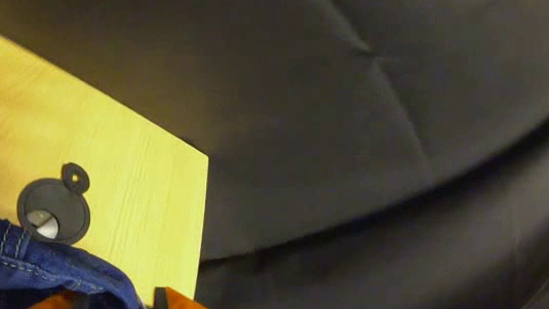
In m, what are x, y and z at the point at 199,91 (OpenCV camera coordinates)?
(-0.060, -0.059, 0.263)

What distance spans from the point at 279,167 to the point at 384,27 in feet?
0.667

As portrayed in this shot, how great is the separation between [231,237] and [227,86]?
33.3 centimetres

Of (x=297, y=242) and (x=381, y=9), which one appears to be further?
(x=297, y=242)

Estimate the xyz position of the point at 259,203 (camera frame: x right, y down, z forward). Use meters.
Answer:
(-0.018, 0.072, 0.427)

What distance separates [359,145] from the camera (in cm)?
33.6

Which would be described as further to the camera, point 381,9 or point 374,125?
point 374,125

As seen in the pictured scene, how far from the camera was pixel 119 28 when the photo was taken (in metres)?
0.202

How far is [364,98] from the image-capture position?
28.0cm

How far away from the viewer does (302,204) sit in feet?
1.424

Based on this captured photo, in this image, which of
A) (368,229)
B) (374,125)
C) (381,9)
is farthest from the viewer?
(368,229)

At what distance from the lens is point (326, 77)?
0.259 metres

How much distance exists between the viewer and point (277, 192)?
1.333 feet

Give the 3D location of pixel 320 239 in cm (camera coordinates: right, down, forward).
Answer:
(8.0, 14.4, 49.6)

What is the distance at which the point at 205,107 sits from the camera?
0.280 metres

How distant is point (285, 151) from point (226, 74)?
120 millimetres

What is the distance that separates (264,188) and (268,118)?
13.0 cm

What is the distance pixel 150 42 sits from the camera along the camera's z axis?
21.7cm

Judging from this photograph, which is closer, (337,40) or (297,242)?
(337,40)

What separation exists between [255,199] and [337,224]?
0.504 feet

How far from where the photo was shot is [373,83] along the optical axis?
266mm

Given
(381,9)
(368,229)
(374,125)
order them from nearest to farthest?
(381,9) < (374,125) < (368,229)
